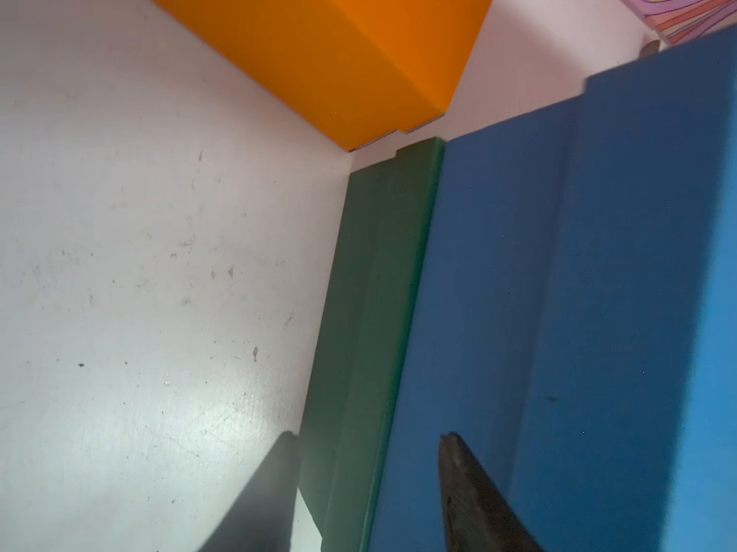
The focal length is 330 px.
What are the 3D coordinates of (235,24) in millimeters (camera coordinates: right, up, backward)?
(-79, 140, -190)

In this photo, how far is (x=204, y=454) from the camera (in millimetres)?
249

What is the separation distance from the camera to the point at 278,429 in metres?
0.276

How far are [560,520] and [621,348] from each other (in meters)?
0.053

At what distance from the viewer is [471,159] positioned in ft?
0.537

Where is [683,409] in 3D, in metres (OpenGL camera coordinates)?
(0.078, -0.031, -0.084)

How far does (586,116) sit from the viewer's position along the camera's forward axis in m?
0.113

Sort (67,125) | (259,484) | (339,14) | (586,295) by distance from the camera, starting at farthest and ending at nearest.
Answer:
(67,125) > (339,14) > (586,295) > (259,484)

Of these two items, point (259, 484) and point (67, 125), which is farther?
point (67, 125)

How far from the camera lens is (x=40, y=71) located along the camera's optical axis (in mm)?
183

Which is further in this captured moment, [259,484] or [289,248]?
[289,248]

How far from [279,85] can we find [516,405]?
23.3 centimetres

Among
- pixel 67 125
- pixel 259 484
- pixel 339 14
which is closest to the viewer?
pixel 259 484

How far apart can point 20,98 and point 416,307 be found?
0.814 feet

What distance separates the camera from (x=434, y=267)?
0.583 feet

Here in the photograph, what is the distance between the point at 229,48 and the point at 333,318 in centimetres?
19.3

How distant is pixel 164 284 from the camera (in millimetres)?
225

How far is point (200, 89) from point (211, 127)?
2.4 centimetres

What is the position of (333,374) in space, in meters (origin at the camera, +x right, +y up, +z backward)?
(-0.026, -0.069, -0.250)

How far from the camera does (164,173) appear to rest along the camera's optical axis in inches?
8.58

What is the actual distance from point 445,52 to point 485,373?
0.160 metres

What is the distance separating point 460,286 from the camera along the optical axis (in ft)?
0.523

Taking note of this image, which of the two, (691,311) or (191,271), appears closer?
(691,311)
